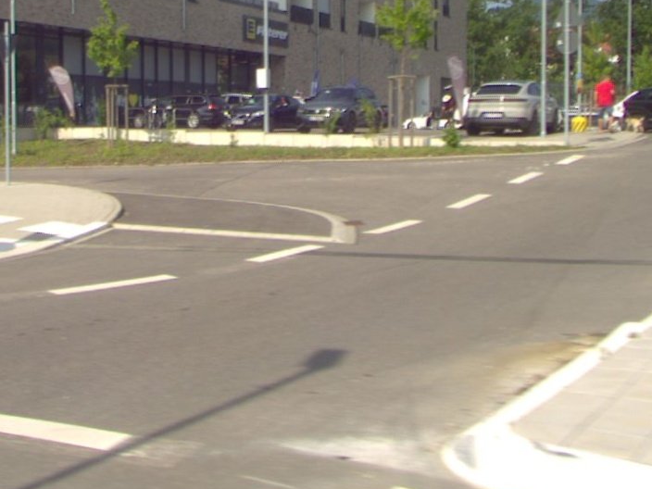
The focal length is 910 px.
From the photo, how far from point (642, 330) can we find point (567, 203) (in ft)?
31.6

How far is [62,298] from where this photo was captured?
28.3 feet

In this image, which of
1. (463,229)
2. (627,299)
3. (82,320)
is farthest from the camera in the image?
(463,229)

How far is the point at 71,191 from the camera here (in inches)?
677

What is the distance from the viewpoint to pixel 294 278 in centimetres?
994

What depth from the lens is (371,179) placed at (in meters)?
19.9

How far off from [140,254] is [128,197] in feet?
20.1

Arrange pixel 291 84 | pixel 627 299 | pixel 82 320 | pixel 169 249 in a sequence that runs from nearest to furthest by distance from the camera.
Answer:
pixel 82 320 → pixel 627 299 → pixel 169 249 → pixel 291 84

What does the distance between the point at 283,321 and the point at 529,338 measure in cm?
192

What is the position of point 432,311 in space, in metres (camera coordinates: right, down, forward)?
(0.90, 0.55, 8.32)

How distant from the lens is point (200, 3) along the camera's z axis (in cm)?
4681

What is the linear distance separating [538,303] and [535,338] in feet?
4.76

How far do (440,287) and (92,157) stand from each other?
1912cm

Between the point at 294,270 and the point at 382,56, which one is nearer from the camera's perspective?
the point at 294,270

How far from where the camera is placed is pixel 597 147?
24.3m

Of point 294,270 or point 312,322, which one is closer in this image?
point 312,322

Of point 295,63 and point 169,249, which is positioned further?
point 295,63

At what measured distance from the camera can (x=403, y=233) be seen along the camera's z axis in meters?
13.6

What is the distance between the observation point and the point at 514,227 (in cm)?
1401

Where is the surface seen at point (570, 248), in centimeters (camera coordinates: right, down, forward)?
(302, 3, 1216)

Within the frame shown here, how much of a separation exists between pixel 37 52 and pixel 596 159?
26.0 metres

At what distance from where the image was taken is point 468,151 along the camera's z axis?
23.8 m

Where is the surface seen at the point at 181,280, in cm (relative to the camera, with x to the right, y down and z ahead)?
(-156, 37, 978)
